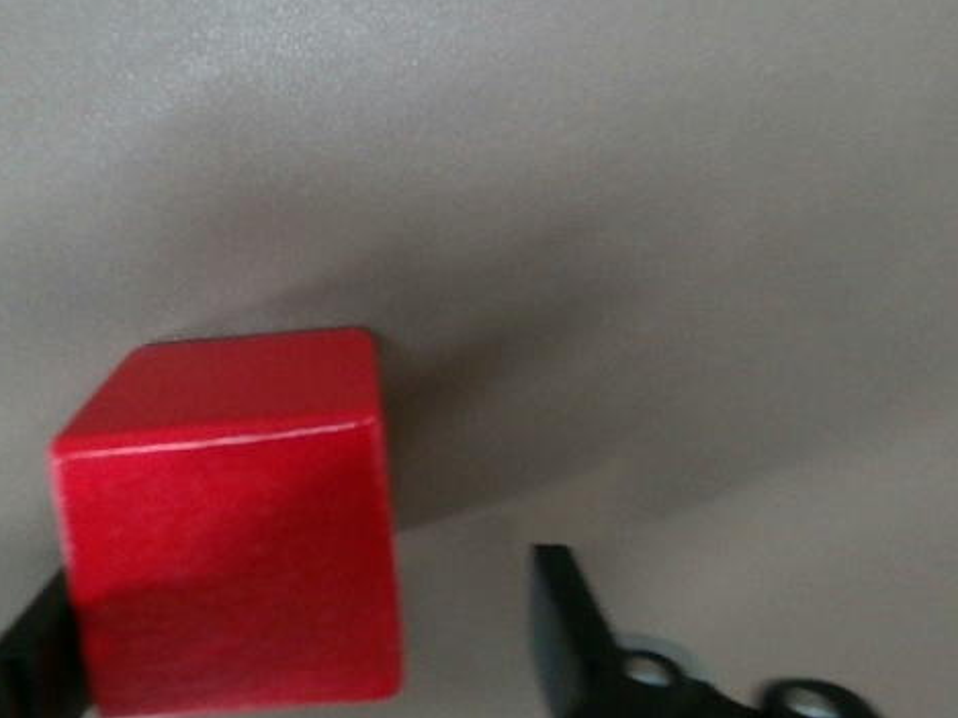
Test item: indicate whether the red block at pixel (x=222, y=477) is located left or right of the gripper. left
